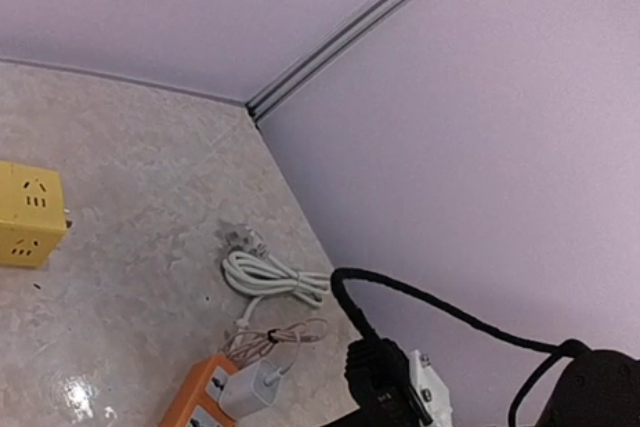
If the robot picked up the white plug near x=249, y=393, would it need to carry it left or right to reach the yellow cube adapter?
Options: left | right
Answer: left
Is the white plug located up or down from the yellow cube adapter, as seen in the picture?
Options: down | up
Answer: down
